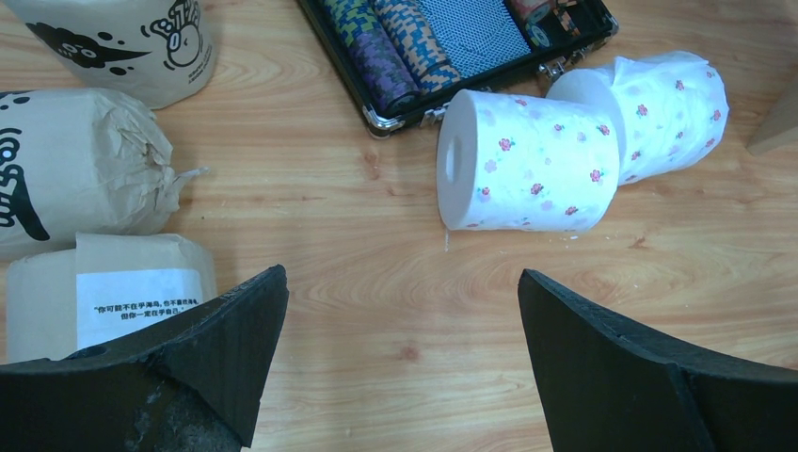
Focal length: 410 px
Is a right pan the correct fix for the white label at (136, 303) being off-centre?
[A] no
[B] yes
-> [A] no
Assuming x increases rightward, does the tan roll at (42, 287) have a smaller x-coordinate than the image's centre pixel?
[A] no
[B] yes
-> [B] yes
